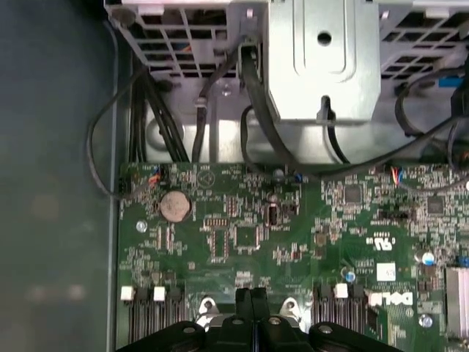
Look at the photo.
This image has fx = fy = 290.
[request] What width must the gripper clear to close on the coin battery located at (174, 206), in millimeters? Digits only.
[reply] 21
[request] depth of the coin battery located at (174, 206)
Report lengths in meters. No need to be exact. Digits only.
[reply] 0.20
